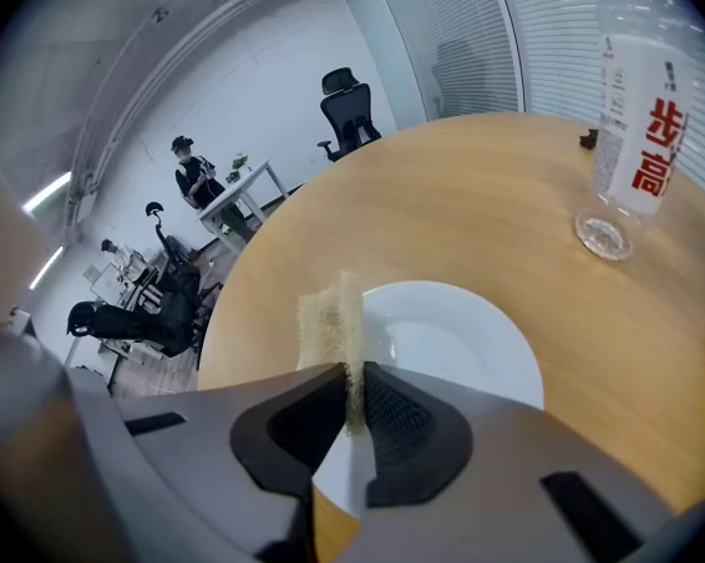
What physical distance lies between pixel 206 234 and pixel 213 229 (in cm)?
216.8

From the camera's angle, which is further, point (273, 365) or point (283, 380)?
point (273, 365)

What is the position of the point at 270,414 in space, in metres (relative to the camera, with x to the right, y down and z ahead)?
(-0.028, 0.045, 0.054)

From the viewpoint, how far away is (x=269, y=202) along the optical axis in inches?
115.48

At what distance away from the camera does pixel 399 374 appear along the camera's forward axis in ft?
0.313

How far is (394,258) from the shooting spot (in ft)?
0.584

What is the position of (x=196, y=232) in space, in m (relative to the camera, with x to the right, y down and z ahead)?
(-3.044, -0.914, 2.983)

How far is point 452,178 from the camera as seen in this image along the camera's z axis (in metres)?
0.221

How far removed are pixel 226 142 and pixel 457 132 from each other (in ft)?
10.902

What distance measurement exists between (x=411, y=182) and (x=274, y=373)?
0.986 ft

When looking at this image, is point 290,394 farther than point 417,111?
No

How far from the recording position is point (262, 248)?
0.325 m

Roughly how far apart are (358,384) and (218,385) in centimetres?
17.6

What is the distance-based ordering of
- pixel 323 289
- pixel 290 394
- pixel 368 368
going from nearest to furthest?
pixel 290 394 < pixel 368 368 < pixel 323 289

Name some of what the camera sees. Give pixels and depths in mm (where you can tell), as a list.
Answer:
- thin yellowish sponge (330,318): 129 mm
- white plate (457,335): 106 mm
- clear water bottle (638,94)

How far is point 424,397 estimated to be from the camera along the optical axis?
0.068 metres

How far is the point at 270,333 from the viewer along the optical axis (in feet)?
0.613

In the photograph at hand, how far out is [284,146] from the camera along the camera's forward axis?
235.0 centimetres
